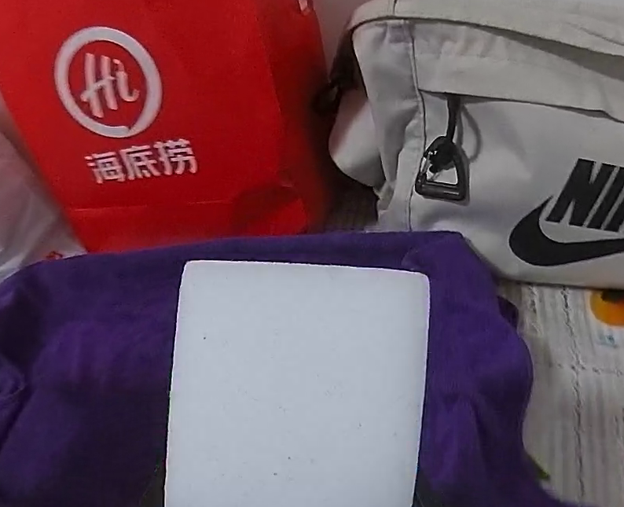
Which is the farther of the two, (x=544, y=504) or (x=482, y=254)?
(x=482, y=254)

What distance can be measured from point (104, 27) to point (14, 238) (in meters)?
0.22

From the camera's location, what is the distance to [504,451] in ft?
0.65

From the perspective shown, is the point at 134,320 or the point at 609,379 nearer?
the point at 609,379

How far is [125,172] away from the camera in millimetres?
345

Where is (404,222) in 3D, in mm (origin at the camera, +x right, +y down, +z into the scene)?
(60, -21, 313)

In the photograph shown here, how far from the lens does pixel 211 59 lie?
276mm

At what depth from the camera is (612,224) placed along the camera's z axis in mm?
254

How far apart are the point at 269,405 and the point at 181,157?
271 mm

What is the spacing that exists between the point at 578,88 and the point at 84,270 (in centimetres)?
36.3

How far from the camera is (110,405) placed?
0.904 feet

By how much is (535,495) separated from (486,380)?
0.06 m

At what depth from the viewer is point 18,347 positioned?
1.042ft

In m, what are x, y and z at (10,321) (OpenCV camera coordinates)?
(-0.233, 0.043, 0.321)

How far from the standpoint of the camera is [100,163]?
1.129 ft

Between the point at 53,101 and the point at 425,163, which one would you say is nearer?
the point at 425,163

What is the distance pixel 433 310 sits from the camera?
25.0 cm
